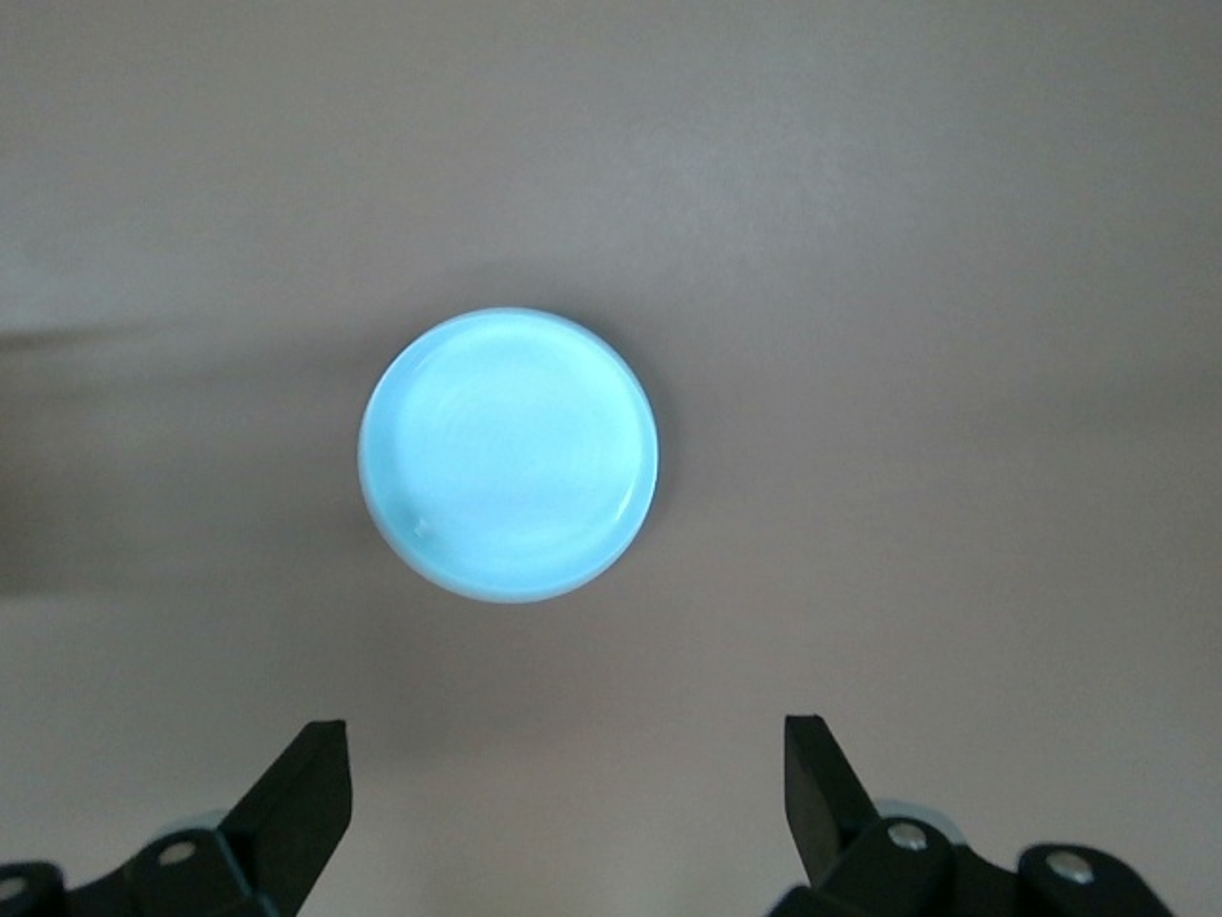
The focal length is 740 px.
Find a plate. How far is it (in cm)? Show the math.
Pixel: (506, 457)
Edge pixels: (359, 454), (657, 454)
Apparent size = 657 - 359 = 298 px
True size: about 18.7 cm
Depth = focal length * true size / apparent size = 740 * 18.7 / 298 = 46.4 cm
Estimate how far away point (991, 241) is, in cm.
45.5
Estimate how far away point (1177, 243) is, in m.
0.46
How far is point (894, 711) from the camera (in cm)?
53.5
